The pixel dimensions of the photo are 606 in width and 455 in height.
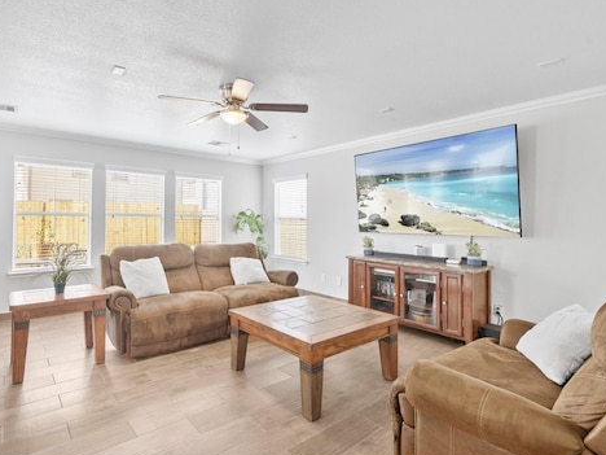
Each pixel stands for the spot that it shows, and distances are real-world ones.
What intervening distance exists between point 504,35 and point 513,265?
7.94ft

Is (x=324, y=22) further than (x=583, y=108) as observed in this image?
No

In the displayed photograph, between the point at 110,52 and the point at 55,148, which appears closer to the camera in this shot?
the point at 110,52

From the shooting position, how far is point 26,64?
2.45 metres

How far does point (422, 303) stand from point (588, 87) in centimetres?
259

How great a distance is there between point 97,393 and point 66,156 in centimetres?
364

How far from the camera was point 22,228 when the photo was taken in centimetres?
421

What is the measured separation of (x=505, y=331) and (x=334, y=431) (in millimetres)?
1380

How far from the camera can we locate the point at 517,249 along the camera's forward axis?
383 centimetres

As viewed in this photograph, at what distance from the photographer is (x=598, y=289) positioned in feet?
11.1

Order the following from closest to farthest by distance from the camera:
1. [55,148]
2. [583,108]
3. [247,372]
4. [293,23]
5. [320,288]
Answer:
[293,23] < [247,372] < [583,108] < [55,148] < [320,288]

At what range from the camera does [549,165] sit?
3621 millimetres

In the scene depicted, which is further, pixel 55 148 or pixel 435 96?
pixel 55 148

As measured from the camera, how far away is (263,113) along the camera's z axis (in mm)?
3824

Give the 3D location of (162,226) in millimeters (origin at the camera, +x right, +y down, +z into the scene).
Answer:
(-2433, -20, 5510)

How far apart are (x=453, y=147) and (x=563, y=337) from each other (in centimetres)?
265

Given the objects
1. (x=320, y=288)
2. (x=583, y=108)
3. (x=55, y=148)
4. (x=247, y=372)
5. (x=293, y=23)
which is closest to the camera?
(x=293, y=23)

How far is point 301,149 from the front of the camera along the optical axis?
5.76 m

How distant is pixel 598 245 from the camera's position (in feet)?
11.1

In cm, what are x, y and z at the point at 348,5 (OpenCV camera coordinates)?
(25, -127, 197)

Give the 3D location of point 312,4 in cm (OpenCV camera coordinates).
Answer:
(4, -127, 194)

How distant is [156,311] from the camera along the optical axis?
123 inches

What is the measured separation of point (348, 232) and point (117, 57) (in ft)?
12.9
